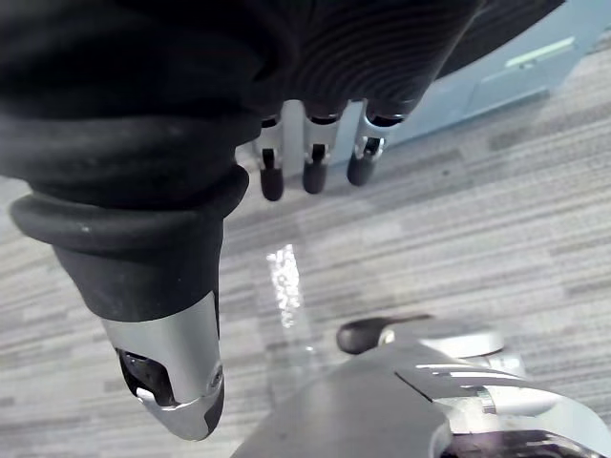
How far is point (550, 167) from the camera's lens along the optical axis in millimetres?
535

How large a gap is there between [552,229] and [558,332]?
18.7 cm

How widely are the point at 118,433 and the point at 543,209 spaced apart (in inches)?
41.10

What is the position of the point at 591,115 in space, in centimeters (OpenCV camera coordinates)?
(55.5, -23.2, 52.8)

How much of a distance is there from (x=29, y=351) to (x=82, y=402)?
0.220 m

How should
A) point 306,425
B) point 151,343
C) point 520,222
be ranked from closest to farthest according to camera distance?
point 151,343 → point 306,425 → point 520,222

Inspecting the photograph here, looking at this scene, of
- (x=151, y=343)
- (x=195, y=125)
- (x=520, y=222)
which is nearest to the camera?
(x=195, y=125)

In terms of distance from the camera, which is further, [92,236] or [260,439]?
[260,439]

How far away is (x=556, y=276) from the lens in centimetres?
52.0

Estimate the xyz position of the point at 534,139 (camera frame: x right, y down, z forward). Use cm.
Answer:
(45.1, -18.9, 54.4)

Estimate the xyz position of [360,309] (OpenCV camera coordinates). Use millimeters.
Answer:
(127, 144, 581)

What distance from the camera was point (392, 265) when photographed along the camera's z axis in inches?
22.71

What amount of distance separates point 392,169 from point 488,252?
0.793 ft

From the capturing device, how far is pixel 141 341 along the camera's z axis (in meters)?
0.067

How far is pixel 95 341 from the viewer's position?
2.361 feet

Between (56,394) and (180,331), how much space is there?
964 millimetres

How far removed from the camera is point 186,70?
40 mm

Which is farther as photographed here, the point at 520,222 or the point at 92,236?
the point at 520,222

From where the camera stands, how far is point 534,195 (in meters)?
0.536

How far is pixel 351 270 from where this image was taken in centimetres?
59.3

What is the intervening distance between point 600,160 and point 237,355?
0.812m

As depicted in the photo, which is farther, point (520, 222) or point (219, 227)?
point (520, 222)

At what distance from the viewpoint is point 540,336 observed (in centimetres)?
51.4
